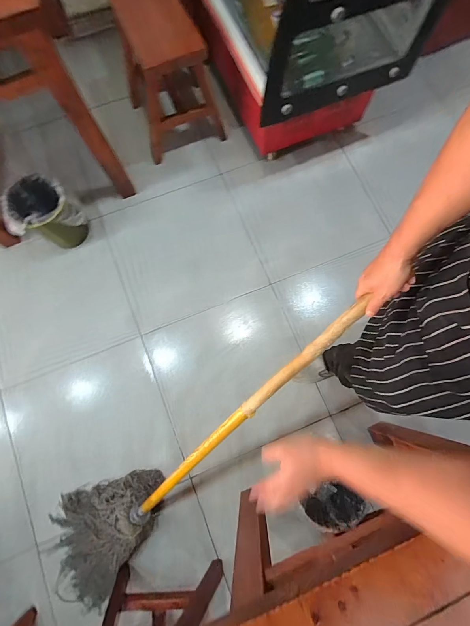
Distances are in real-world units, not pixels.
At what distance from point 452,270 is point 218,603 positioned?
1.19m

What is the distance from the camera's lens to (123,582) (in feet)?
3.37

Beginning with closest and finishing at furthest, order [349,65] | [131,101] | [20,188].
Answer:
[349,65] → [20,188] → [131,101]

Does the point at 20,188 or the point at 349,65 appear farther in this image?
the point at 20,188

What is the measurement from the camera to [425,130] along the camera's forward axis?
4.933 feet

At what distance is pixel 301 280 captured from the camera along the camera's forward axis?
1359 mm

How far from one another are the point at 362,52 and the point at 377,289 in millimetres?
1083

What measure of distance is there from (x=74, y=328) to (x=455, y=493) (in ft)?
4.40

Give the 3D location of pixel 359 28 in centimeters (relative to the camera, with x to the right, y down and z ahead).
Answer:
(42.8, -97.0, 105.1)

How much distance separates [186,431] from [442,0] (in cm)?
176.2

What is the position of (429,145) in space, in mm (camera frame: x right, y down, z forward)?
(975, -831, 1506)

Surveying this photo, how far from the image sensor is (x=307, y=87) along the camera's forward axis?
1.10 metres

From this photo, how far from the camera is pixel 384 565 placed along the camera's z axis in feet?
1.46

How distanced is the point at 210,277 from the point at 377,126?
113.8cm

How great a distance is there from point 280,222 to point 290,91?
505 mm

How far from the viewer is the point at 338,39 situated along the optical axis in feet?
3.42

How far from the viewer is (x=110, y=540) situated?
1085mm

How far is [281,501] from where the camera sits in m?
0.47

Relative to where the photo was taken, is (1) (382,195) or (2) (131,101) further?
(2) (131,101)

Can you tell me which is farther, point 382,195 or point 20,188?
point 382,195

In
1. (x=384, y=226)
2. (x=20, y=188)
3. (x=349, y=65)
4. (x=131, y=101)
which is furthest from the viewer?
(x=131, y=101)

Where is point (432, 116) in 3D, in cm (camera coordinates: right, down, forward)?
(97.9, -96.9, 149.3)

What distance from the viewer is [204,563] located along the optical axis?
112.4 centimetres
